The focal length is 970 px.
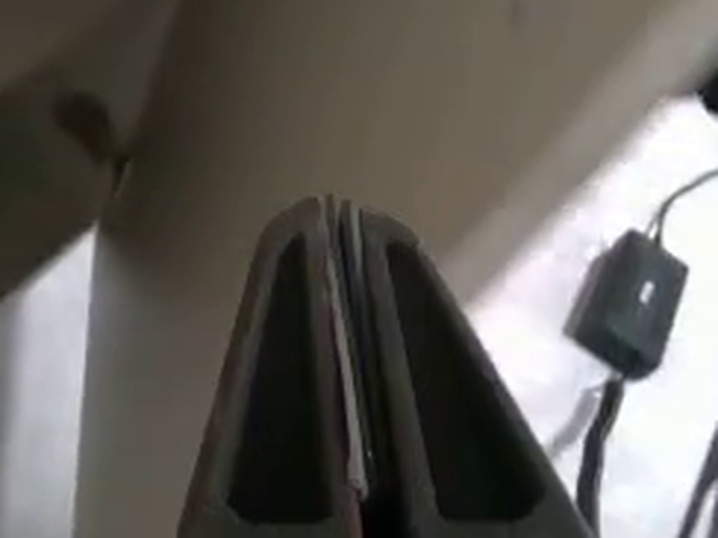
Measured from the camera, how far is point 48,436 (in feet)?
2.617

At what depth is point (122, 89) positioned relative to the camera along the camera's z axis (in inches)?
27.31

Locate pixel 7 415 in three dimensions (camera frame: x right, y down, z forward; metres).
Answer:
(-0.298, 0.124, 0.785)

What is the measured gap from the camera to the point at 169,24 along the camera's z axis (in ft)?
2.101

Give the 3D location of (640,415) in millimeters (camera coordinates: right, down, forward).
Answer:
(321, 170, 1140)

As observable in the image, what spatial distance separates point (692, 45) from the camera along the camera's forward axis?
18.4 cm

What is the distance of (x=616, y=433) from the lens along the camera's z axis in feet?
3.644

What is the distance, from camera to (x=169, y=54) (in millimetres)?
634

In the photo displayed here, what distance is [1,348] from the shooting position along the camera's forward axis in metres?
0.810

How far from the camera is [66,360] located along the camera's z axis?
836mm

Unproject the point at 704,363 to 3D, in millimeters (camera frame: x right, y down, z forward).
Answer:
(428, 118, 1239)

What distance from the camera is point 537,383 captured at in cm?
110.9
